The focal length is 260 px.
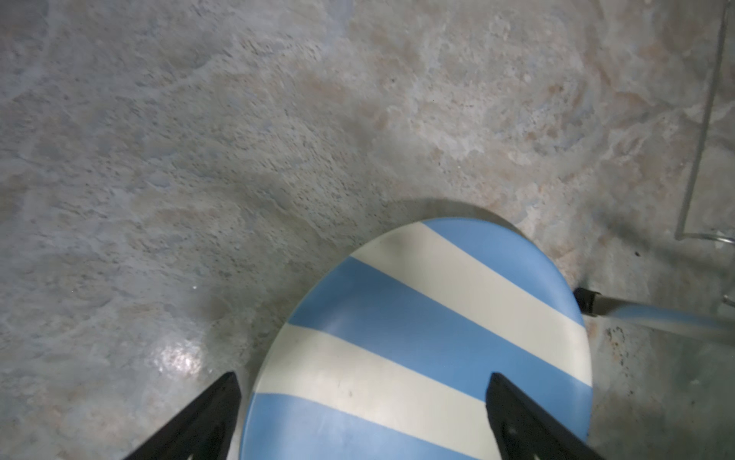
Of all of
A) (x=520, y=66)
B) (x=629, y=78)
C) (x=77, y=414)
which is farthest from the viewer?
(x=629, y=78)

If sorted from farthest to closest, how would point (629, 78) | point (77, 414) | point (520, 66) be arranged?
point (629, 78)
point (520, 66)
point (77, 414)

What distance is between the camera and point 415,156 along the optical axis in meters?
0.13

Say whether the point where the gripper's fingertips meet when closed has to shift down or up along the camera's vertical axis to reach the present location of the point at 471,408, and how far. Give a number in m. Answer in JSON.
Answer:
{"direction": "down", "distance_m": 0.038}

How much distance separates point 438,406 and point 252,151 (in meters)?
0.15

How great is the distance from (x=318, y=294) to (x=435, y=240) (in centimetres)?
6.2

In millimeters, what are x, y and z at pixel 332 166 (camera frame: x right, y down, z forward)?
(-14, -30, 121)

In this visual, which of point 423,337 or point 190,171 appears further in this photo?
point 423,337

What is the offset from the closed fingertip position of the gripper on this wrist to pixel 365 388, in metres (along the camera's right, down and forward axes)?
(0.002, 0.017, 0.029)

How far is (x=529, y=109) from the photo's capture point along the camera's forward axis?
0.15 m

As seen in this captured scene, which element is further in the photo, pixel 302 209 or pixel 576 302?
pixel 576 302

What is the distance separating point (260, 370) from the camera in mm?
108

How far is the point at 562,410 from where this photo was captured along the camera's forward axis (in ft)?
0.53

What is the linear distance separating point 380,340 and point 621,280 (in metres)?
0.18

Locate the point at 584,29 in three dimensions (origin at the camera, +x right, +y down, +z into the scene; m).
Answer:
(0.139, -0.120, 0.161)

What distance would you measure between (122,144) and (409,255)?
0.412 feet

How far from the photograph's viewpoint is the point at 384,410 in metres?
0.13

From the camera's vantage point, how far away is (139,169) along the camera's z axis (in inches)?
4.00

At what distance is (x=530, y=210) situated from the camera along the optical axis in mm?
154

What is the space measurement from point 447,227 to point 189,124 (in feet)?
0.40

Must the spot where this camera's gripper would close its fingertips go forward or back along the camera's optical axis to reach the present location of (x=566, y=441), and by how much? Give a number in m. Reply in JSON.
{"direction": "back", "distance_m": 0.031}

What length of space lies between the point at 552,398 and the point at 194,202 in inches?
8.71

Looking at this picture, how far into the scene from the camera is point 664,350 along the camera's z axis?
0.20 metres

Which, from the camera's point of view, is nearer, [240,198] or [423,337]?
[240,198]

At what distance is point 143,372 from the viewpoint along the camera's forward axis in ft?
0.34

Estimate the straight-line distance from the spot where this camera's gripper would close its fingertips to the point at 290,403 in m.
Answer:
0.04

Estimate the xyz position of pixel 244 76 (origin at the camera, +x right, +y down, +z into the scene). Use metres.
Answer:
(-0.050, -0.064, 0.110)
